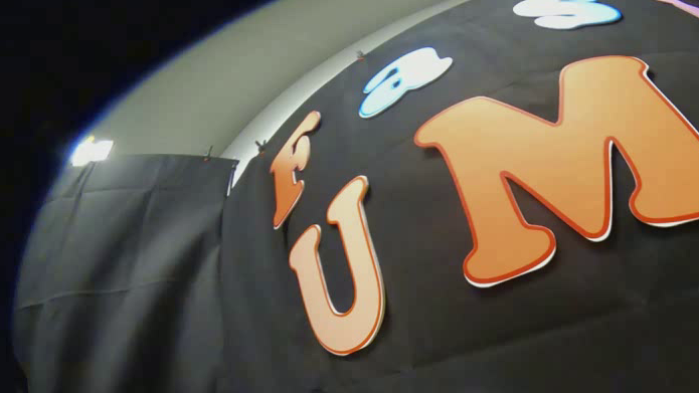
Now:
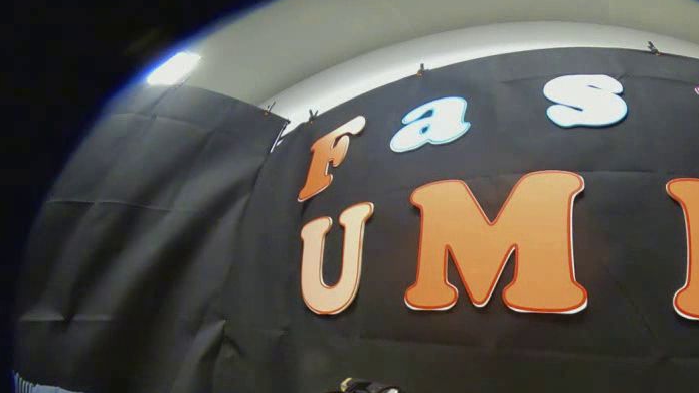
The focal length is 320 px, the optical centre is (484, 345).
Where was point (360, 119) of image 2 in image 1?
[313, 115]
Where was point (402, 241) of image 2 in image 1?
[427, 197]
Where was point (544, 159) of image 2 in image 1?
[572, 54]
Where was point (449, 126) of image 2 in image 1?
[425, 69]
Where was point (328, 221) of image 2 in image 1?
[315, 229]
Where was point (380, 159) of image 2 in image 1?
[353, 132]
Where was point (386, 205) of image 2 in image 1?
[383, 170]
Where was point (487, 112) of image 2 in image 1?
[464, 44]
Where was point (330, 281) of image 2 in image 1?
[344, 304]
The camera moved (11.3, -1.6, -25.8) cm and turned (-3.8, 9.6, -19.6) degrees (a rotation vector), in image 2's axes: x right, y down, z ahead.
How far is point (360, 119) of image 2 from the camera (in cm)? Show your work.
In image 1: (313, 115)
Lens distortion: too large to triangulate
Depth: about 63.1 cm
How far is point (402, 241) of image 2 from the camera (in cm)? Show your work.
In image 1: (427, 197)
Lens distortion: too large to triangulate
Depth: about 59.5 cm
